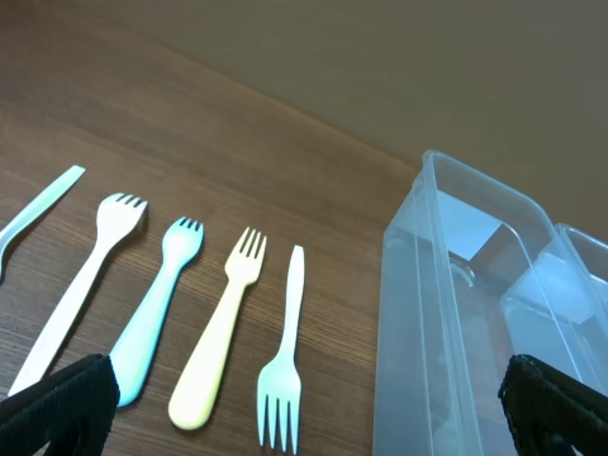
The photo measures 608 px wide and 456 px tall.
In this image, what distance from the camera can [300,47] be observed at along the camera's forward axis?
0.54 m

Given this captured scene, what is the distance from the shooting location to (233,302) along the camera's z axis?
0.930ft

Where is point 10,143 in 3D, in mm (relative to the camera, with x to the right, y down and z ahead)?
(-222, -64, 313)

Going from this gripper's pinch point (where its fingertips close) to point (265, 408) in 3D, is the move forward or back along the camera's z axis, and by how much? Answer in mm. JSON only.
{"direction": "forward", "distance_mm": 141}

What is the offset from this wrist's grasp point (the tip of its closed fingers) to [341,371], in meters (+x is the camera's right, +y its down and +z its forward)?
(0.024, 0.064, 0.184)

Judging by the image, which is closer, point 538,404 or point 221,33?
point 538,404

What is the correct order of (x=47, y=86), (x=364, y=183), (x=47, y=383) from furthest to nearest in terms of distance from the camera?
(x=364, y=183)
(x=47, y=86)
(x=47, y=383)

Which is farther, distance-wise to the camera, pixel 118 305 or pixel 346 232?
pixel 346 232

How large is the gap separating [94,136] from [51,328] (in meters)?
0.20

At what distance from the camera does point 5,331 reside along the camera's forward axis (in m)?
0.21

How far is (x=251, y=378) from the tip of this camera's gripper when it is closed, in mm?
167

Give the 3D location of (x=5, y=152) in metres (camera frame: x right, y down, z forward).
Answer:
(-0.219, -0.056, 0.305)

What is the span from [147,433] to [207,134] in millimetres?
309

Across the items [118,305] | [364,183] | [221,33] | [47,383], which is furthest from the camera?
[221,33]

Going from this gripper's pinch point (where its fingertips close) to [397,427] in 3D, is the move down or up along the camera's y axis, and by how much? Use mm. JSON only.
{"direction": "down", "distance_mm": 76}

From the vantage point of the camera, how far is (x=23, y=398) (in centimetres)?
7.1

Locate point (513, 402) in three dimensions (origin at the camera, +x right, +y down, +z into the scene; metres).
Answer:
(0.047, 0.039, 0.090)

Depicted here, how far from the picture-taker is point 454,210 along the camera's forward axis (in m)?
0.41

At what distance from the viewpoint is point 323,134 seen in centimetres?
55.8

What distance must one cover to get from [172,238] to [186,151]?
12.9cm

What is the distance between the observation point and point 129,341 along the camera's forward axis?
232mm

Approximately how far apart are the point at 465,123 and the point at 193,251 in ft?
1.40

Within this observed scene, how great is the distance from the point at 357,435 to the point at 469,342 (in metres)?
0.16

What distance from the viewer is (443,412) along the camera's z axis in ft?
0.60

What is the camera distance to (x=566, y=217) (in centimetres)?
61.0

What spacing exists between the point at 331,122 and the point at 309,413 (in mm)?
433

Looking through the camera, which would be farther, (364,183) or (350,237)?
(364,183)
